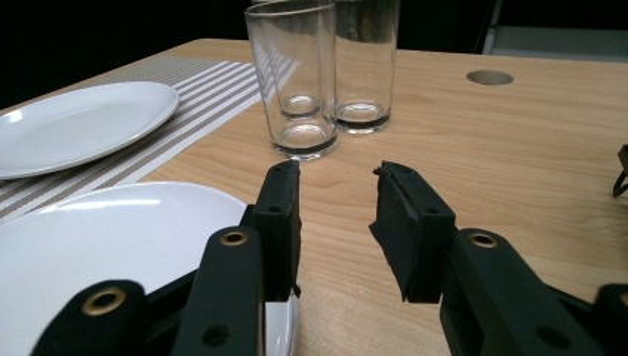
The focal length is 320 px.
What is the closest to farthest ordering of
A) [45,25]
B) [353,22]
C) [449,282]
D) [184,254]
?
1. [449,282]
2. [184,254]
3. [353,22]
4. [45,25]

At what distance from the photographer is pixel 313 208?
215 mm

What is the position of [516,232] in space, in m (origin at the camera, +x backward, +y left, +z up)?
(-0.184, -0.117, -0.031)

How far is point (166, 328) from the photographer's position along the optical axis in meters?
0.06

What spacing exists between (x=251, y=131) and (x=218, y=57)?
0.29 meters

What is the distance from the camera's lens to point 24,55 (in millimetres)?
977

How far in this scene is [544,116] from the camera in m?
0.29

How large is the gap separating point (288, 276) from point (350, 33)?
0.680 ft

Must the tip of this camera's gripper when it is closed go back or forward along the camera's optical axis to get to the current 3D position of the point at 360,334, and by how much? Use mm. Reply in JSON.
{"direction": "forward", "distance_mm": 32}

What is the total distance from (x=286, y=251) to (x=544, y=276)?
0.15 m

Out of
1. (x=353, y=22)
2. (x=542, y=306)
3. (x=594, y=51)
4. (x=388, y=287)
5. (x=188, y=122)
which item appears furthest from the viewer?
(x=594, y=51)

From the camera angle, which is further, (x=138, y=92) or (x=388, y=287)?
(x=138, y=92)

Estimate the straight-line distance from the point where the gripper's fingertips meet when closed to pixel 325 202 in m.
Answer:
0.11

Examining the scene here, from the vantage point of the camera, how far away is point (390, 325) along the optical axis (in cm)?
14.6

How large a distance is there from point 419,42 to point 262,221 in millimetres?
1791

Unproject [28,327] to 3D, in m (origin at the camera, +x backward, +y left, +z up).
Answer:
(-0.156, 0.138, -0.072)

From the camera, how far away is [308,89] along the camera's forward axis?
226 mm

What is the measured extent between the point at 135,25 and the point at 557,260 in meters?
1.47

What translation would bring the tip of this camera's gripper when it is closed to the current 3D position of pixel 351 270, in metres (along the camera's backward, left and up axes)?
(-0.060, -0.012, -0.041)

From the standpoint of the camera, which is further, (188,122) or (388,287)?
(188,122)

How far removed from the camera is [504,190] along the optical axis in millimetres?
213

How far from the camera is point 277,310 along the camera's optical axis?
0.14m

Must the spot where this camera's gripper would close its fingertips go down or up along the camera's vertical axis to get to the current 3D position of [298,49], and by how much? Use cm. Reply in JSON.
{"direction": "up", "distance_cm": 9.2}

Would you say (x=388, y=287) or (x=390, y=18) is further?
(x=390, y=18)

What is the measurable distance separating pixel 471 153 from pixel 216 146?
0.710ft

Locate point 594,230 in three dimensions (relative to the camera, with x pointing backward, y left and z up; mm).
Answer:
(-180, -160, -29)

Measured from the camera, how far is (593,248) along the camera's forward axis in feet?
0.56
